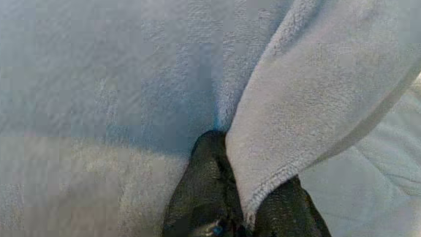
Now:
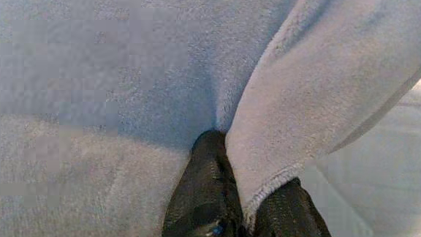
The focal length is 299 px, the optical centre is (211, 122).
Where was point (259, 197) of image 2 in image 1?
moved
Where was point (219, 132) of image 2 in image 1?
moved
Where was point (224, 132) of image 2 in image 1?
moved
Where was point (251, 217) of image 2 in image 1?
moved
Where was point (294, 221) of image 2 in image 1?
on the gripper
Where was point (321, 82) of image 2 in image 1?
moved
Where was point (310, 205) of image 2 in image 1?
on the gripper
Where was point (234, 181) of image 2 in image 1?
on the gripper
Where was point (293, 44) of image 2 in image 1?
moved
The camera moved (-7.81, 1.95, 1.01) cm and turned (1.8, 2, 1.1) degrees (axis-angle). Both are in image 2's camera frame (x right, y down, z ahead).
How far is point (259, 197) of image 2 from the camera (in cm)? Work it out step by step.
Match in image 1: it moved, so can't triangulate
Depth by eye ≈ 6.5 cm
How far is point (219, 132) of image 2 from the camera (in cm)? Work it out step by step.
Match in image 1: it moved, so can't triangulate
Depth by eye ≈ 9.2 cm
